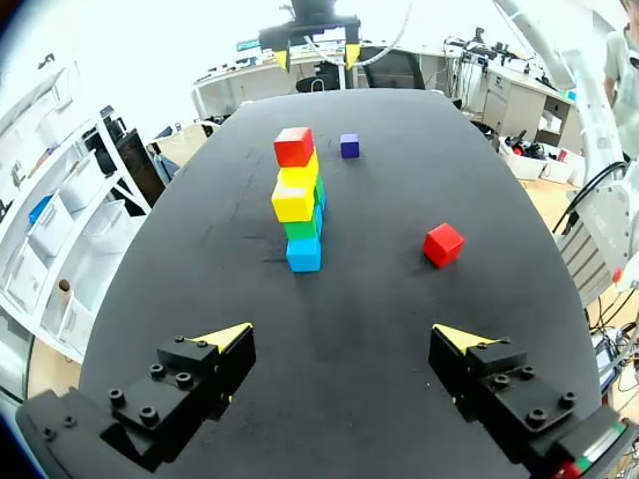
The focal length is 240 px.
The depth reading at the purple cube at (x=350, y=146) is 38.1 cm.
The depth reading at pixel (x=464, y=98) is 187.4 cm.
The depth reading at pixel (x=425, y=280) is 23.1 cm.
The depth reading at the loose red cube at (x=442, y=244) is 22.2 cm.
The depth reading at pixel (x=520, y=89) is 108.1 cm.
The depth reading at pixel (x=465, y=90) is 180.1 cm.
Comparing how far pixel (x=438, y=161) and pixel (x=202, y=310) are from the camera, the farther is pixel (x=438, y=161).
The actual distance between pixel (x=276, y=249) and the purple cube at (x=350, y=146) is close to 21.5 cm.
